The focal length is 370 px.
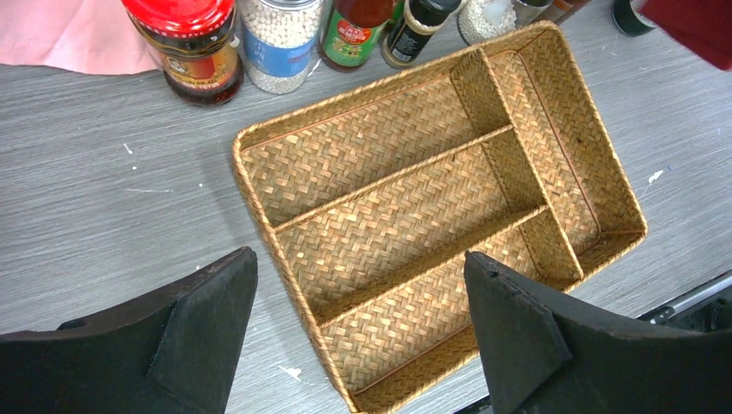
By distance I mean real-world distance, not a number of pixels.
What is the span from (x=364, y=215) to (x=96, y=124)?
24.9 cm

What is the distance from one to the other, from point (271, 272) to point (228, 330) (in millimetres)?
229

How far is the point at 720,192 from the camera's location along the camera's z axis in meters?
0.505

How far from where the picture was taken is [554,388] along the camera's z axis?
0.255 ft

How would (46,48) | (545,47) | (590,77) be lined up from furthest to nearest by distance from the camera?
(590,77) > (545,47) > (46,48)

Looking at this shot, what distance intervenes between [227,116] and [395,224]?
0.627 ft

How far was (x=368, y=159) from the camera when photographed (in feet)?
1.232

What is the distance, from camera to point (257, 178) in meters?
0.346

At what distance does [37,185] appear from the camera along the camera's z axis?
0.301 meters

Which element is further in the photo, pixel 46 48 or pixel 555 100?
pixel 555 100

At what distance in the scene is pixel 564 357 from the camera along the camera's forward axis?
0.073 metres

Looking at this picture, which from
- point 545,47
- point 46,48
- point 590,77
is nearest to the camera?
point 46,48

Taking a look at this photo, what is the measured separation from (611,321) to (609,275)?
444mm

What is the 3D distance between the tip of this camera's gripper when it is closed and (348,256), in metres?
0.213

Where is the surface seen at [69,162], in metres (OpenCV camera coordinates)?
(-0.248, -0.039, 0.309)

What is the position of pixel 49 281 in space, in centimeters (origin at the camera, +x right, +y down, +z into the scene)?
(-25.4, 5.8, 29.6)

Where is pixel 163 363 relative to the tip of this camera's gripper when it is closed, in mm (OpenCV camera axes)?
(-42, 16, -69)

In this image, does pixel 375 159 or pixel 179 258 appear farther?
pixel 375 159

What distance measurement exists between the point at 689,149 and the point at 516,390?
580 mm

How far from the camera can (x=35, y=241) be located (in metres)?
0.297

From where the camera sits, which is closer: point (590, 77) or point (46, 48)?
point (46, 48)

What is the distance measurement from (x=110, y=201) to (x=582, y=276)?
1.421 feet

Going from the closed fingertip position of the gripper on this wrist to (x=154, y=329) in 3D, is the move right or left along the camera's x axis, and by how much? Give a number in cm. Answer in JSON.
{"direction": "left", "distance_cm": 4.2}

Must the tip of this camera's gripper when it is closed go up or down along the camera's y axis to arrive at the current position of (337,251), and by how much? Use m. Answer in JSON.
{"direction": "down", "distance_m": 0.022}

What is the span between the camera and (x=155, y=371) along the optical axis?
0.254ft

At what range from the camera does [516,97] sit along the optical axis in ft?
1.415

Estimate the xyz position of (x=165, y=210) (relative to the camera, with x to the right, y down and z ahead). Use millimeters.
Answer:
(-175, 1, 324)
